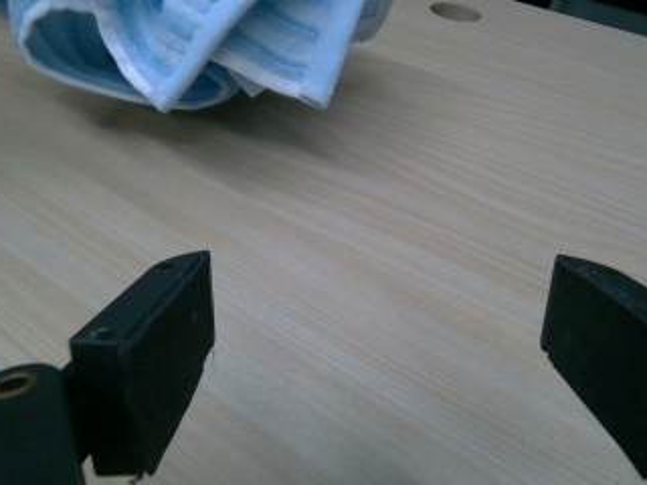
> Find out if the towel near 201,51 is farther than 10 cm from the camera
yep
> Find out if point 211,413 is farther than 30 cm from the camera
nope
> Find out if point 387,370 is farther than 30 cm from the camera
nope
> Find out if point 330,277 is farther than 41 cm from the camera
nope
